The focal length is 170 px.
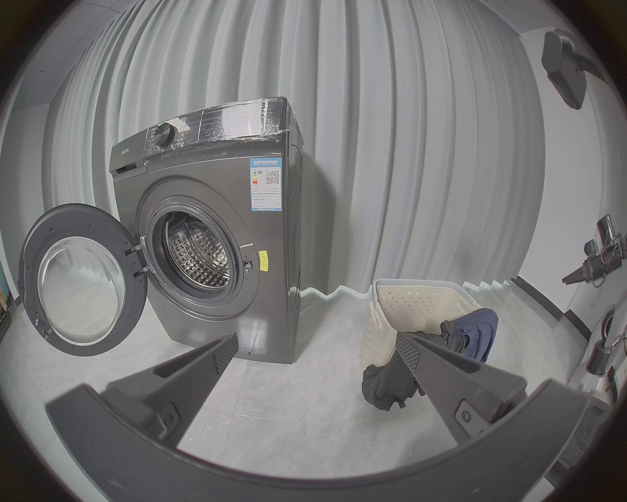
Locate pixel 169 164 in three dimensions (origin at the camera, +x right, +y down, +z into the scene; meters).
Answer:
(-0.342, -0.206, 0.302)

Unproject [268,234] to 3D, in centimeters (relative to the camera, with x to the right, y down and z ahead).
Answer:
(-10.0, -3.6, 37.3)

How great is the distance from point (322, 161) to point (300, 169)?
0.908 ft

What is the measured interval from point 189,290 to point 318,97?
1031mm

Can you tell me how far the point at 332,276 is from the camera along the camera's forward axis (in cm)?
100.7

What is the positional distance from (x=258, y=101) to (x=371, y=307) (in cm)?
63.4

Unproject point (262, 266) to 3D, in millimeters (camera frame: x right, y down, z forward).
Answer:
(-126, 39, 406)

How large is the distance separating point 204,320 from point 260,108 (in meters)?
0.638

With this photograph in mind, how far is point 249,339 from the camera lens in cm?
53.2

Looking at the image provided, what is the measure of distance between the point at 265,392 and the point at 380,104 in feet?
4.450

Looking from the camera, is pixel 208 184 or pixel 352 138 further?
pixel 352 138

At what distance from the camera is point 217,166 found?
31.0 centimetres

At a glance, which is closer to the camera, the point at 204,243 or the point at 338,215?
the point at 204,243

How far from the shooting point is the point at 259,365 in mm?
589

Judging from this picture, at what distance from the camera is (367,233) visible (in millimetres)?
925

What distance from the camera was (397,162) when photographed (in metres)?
0.791

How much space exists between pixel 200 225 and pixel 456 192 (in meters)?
1.386

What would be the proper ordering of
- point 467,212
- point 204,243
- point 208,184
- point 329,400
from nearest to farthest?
point 208,184 < point 329,400 < point 204,243 < point 467,212

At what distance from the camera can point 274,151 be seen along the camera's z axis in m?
0.299

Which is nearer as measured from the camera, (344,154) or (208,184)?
(208,184)

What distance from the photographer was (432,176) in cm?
79.2

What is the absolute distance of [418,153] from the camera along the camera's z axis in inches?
28.46

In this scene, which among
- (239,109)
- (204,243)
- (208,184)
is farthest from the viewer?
(204,243)
